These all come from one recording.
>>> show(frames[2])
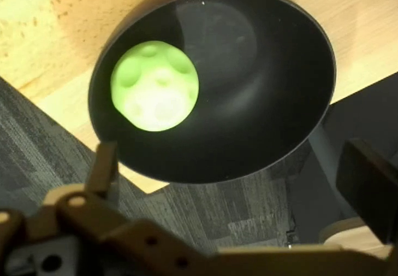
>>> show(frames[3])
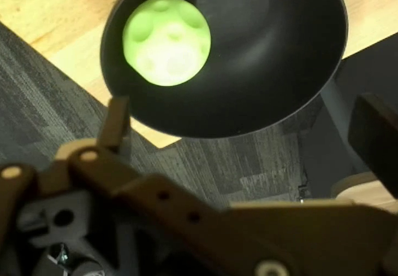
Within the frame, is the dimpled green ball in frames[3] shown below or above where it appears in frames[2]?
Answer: Above.
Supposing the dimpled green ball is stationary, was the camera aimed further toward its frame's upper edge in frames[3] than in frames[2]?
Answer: No.
